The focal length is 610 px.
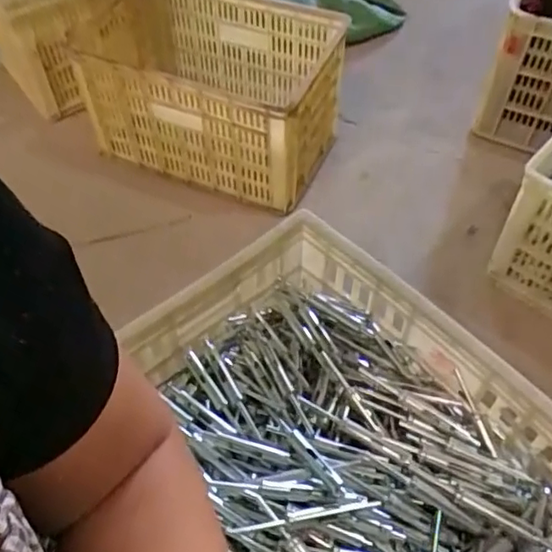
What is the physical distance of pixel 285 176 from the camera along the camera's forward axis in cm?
109.9

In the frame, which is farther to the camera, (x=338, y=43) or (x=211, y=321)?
(x=338, y=43)

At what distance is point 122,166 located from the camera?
4.021ft

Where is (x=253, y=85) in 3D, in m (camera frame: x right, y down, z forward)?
(-0.048, -0.398, 1.296)

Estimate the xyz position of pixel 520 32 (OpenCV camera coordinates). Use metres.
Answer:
(0.439, -0.437, 1.131)

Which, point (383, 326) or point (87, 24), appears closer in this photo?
point (383, 326)

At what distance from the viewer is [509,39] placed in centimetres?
119.7

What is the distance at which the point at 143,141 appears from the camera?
1163 mm

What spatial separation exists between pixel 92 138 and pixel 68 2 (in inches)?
9.57

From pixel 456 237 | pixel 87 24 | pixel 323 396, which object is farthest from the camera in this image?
pixel 456 237

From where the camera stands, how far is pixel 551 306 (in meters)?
1.038

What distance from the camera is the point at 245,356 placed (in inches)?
30.45

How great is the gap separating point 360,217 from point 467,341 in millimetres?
722

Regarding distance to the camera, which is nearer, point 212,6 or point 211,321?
point 211,321

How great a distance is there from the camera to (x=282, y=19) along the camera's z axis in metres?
1.098

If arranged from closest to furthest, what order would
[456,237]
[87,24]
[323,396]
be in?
[323,396] < [87,24] < [456,237]

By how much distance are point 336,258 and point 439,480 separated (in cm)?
28.6

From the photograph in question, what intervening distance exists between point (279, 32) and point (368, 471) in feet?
2.665

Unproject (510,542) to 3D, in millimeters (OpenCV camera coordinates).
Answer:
(242, 275, 630)

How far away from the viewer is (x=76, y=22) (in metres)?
1.094

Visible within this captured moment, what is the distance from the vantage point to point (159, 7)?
1.222m

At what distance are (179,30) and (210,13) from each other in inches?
3.85

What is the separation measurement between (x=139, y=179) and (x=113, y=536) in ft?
3.221
